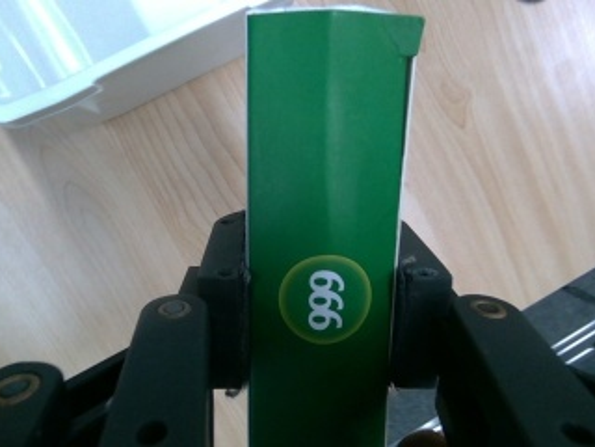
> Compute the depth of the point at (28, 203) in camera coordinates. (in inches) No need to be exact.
Its depth is about 11 inches.
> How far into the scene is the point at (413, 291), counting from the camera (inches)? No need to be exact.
That's 3 inches.
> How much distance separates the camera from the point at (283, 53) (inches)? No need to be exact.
About 3 inches from the camera.
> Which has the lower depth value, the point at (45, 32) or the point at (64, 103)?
That would be the point at (64, 103).
